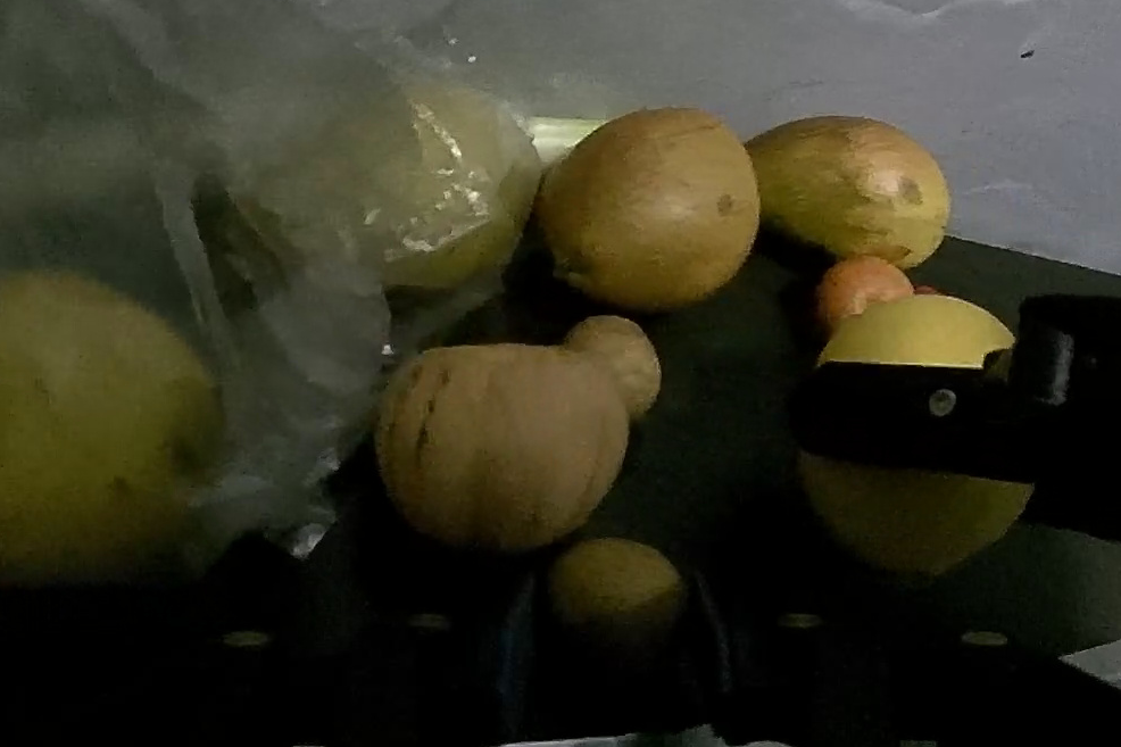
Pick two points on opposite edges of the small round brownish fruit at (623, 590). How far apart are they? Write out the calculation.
Actual size ~ 2.1 cm
Endpoints: (576, 638), (661, 553)
Size in pixels = sqrt((661 - 576)**2 + (638 - 553)**2) = 120 px
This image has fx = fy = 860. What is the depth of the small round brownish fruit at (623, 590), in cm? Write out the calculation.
Depth = focal length * actual size / size in pixels = 860 * 2.1 / 120 = 15.1 cm
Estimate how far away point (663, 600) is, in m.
0.141
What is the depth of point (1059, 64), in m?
0.318
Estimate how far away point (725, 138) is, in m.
0.211
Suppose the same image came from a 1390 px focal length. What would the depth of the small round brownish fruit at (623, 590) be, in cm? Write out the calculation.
Depth = focal length * actual size / size in pixels = 1390 * 2.1 / 120 = 24.3 cm
